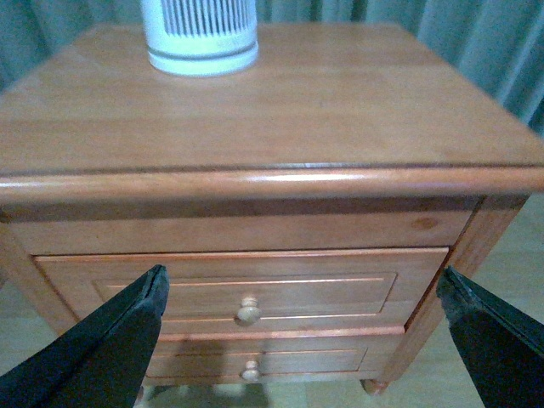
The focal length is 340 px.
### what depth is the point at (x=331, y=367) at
47.7 centimetres from the camera.

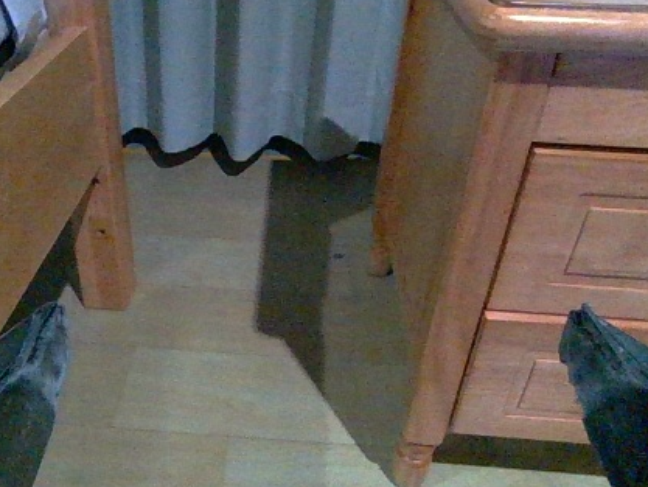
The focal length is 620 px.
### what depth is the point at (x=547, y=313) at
50.6 centimetres from the camera.

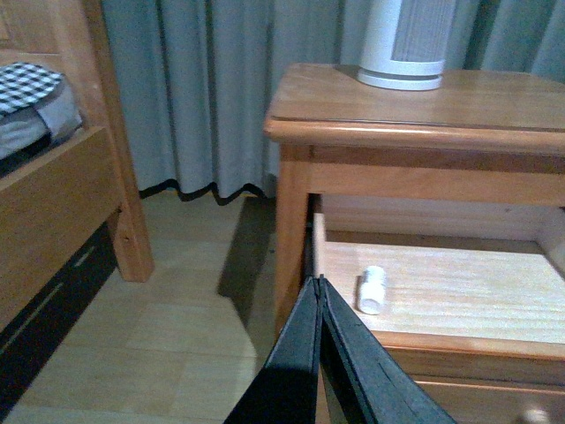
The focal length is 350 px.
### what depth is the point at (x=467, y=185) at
38.9 centimetres from the camera.

